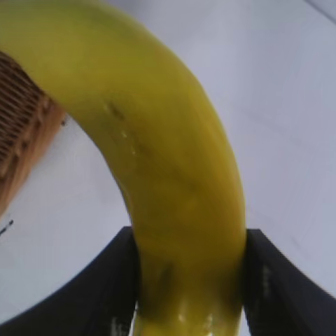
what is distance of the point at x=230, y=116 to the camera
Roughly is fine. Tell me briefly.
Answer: Roughly 31 centimeters.
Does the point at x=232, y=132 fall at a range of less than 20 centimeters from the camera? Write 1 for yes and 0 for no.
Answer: 0
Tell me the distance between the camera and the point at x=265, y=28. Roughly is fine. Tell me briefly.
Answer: About 32 centimeters from the camera.
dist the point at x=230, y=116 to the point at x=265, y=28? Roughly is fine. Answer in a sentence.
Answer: They're about 9 centimeters apart.
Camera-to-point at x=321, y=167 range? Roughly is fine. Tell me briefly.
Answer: 32 centimeters, roughly.
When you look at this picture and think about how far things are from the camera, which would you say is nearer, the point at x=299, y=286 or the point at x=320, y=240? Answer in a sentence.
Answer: It looks like the point at x=299, y=286 is nearer.
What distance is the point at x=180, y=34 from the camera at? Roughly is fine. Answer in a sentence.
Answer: The depth is 32 centimeters.
